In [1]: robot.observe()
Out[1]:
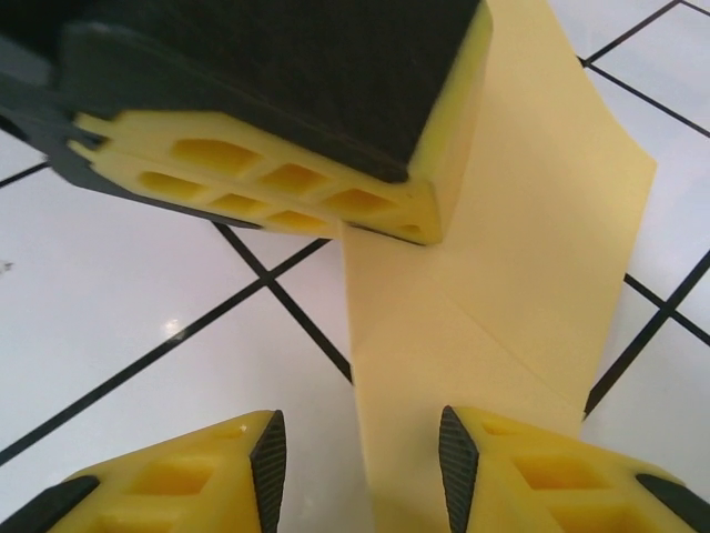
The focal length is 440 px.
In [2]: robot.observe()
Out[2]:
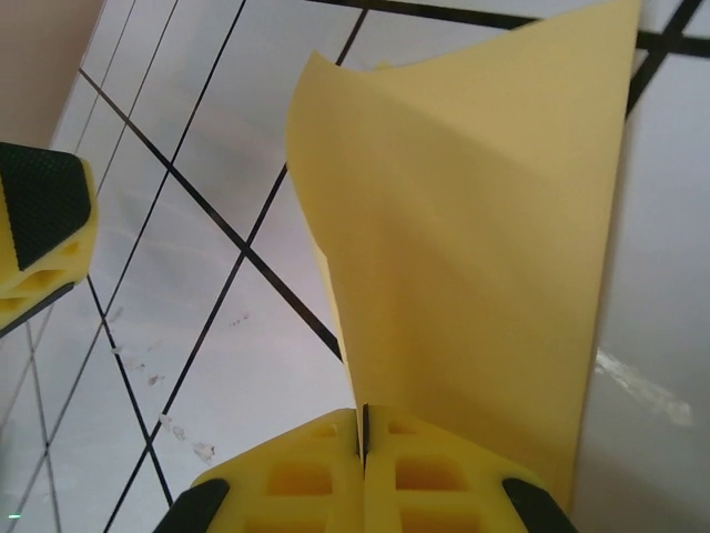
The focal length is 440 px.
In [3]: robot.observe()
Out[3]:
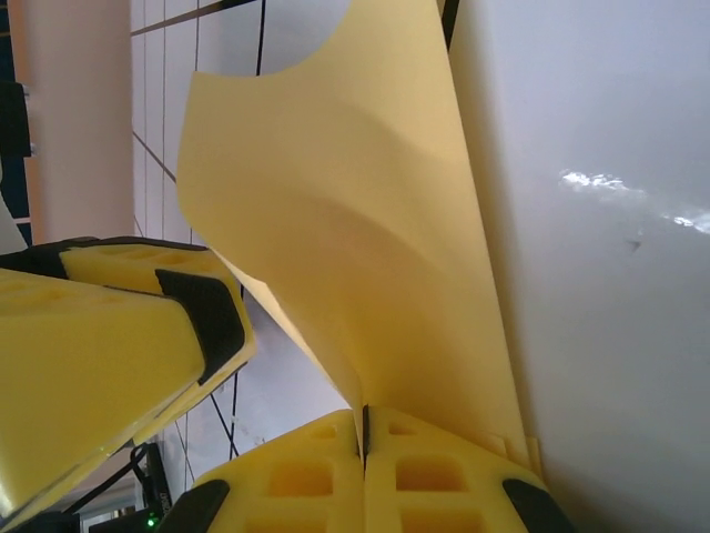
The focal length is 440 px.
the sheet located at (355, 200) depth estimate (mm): 97
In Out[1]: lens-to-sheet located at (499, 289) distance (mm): 146
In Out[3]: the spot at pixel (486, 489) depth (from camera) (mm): 60
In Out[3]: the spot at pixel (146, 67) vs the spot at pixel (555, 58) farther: spot at pixel (146, 67)
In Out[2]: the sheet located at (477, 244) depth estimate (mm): 105
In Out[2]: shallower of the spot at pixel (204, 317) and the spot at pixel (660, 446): spot at pixel (660, 446)
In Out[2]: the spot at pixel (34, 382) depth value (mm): 327
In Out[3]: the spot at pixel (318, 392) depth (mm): 135
